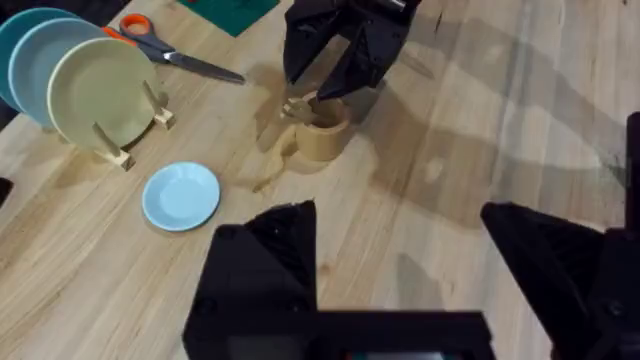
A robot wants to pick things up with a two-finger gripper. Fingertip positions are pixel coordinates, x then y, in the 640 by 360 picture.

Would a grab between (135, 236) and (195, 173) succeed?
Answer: No

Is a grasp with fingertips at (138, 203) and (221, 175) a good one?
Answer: Yes

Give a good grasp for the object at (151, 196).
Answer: [[143, 221], [221, 176]]

